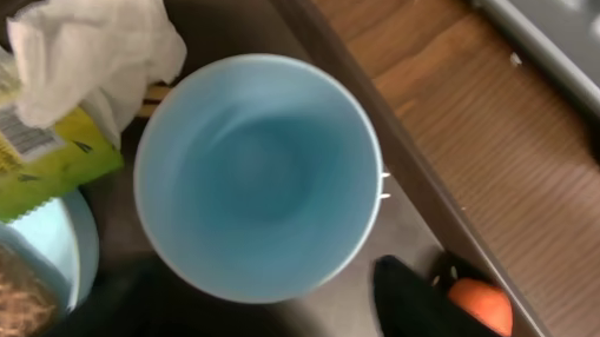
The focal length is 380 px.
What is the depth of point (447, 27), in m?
0.211
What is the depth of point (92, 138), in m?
0.172
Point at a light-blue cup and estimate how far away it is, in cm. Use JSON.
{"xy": [232, 129], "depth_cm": 15.5}
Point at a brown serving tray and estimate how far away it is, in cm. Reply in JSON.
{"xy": [243, 11], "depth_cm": 21.0}
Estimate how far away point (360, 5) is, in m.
0.212
